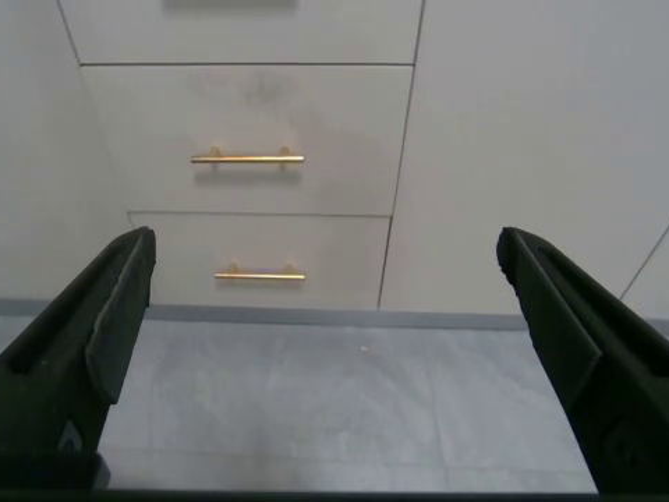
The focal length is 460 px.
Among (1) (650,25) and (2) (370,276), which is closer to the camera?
(1) (650,25)

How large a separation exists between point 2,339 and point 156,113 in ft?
2.022

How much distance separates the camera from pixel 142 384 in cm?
77.5

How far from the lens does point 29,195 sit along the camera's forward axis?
0.628 m

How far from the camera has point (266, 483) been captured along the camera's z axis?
66.7 centimetres

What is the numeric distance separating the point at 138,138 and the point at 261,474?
508 mm

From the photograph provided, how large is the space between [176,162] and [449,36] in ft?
1.180

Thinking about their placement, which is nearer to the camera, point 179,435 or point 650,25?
point 650,25

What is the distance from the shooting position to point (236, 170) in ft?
1.956

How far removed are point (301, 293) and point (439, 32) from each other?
429 millimetres

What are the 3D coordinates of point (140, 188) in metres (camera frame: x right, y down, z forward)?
(-0.272, -0.087, 0.616)

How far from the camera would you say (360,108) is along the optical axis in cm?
54.3

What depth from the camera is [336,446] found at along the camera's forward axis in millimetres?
710

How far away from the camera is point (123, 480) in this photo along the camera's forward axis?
665 millimetres

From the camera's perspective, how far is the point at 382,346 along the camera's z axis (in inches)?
33.45

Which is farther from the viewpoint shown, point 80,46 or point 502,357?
point 502,357

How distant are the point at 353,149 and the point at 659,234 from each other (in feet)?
1.541

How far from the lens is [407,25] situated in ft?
1.595

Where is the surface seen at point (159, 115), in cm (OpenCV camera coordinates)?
(-21.6, -16.7, 54.4)

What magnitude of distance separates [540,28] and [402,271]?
1.192 ft

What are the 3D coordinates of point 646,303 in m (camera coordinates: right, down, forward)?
(0.511, 0.086, 0.799)
